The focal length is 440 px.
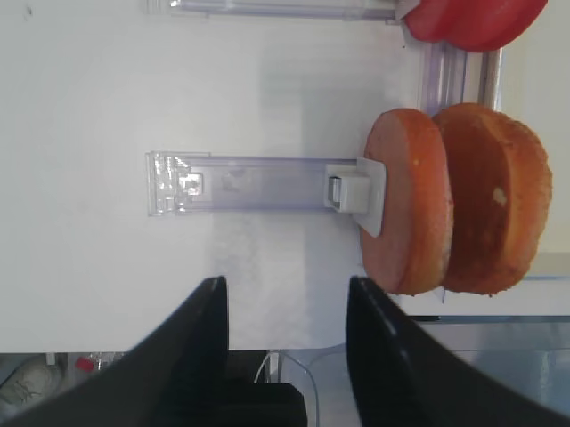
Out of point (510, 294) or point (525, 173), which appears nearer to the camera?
point (525, 173)

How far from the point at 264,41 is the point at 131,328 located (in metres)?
0.200

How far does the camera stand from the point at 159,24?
0.833ft

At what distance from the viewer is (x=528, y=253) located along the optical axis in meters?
0.189

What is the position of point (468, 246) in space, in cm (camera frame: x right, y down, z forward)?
(8.7, 2.5, 20.9)

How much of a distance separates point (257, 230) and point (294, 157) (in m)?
0.052

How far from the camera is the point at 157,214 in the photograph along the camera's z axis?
0.272 metres

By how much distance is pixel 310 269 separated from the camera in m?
0.286

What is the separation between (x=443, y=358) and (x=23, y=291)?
27.7 cm

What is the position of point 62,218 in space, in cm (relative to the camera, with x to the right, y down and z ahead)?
(-13.6, 1.5, 26.8)

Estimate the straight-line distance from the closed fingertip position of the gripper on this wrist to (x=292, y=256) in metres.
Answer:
0.163

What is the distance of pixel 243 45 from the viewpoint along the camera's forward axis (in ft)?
0.852

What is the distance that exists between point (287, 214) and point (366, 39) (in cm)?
11.8

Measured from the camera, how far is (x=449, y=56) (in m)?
0.269

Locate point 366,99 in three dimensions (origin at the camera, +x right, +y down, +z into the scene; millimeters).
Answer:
(50, -58, 270)

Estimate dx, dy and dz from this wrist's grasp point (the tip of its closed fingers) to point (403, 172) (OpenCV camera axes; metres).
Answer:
(0.051, -0.037, 0.072)

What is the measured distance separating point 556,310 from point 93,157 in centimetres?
32.5

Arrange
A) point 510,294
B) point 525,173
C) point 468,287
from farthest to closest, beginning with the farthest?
point 510,294 > point 468,287 > point 525,173

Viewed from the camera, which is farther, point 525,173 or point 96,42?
point 96,42

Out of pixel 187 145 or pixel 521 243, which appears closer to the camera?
pixel 521 243

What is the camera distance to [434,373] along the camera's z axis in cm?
7.3

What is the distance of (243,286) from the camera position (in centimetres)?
28.5

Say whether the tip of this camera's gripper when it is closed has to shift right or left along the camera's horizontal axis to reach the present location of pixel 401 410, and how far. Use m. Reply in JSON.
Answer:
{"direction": "right", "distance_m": 0.018}

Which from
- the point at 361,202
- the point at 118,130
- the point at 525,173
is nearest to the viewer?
the point at 525,173

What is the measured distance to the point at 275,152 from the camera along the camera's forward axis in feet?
0.888

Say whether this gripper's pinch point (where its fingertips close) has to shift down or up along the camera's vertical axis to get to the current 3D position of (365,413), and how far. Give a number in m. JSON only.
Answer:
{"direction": "down", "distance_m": 0.022}

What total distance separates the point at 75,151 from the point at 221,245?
104mm
